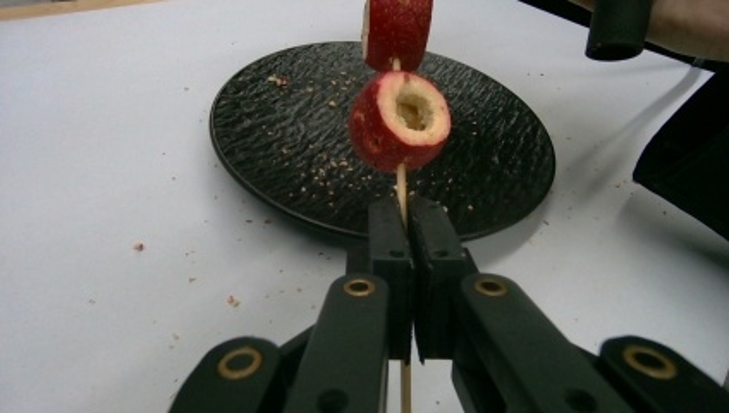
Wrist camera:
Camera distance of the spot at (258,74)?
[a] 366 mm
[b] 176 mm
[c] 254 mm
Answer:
[c] 254 mm
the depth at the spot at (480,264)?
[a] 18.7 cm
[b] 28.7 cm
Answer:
[a] 18.7 cm
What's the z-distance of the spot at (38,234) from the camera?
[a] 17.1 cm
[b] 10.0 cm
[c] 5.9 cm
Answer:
[a] 17.1 cm
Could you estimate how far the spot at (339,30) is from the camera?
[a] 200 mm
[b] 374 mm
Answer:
[b] 374 mm
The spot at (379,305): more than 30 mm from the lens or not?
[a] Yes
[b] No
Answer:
[a] Yes
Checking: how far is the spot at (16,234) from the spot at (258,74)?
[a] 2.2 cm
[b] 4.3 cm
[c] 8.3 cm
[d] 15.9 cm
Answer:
[d] 15.9 cm
